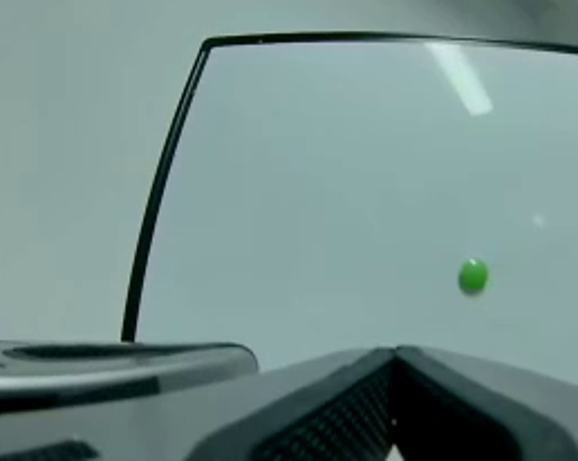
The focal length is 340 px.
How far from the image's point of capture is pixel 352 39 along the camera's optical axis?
0.443m

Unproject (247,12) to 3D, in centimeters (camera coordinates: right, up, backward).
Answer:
(-17.6, 71.0, -101.7)

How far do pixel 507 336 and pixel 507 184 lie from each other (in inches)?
6.89

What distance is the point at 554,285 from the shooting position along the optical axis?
0.293 meters

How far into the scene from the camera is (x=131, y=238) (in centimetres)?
79.7

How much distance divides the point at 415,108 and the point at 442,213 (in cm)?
14.7

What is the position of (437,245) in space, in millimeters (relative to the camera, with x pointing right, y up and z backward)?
(157, -19, -340)

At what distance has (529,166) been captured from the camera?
1.087 feet

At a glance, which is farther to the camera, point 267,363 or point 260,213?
point 260,213

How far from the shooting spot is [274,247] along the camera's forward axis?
0.387 m

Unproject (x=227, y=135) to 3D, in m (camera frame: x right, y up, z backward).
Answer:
(-0.084, 0.121, -0.444)

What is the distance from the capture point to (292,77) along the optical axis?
0.447 metres

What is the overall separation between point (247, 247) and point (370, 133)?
0.199m

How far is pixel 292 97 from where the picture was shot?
17.19 inches

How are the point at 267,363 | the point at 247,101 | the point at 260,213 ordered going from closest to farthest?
the point at 267,363 → the point at 260,213 → the point at 247,101

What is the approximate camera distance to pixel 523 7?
1.758 m

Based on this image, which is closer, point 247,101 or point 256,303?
point 256,303

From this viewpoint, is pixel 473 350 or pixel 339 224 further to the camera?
pixel 339 224

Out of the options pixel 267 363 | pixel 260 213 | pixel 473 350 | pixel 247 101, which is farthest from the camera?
pixel 247 101

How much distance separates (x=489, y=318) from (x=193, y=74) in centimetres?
51.6

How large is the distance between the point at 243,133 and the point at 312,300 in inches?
9.02

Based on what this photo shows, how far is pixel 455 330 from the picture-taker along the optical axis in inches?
12.37

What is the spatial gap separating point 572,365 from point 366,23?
135.9cm
